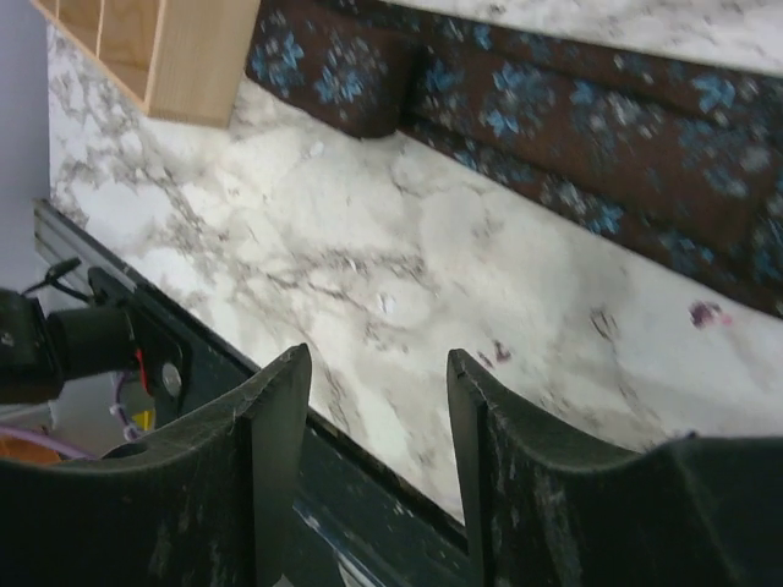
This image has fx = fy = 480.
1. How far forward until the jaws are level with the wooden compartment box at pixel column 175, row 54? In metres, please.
0.192 metres.
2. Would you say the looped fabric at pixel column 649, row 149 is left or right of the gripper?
Right.
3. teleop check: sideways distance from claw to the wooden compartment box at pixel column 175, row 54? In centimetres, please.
Left: 11.5 centimetres.
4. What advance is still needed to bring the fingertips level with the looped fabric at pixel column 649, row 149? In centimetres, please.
5.1 centimetres.
